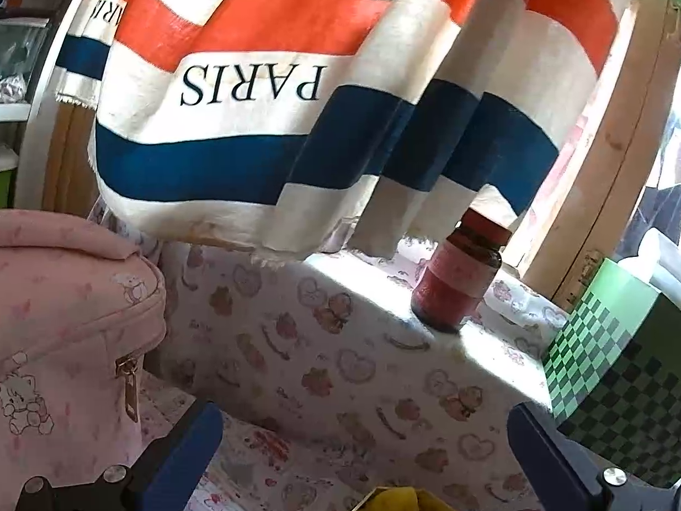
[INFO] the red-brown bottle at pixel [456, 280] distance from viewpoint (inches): 10
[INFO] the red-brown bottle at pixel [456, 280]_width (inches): 2
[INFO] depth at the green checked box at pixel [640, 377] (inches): 7
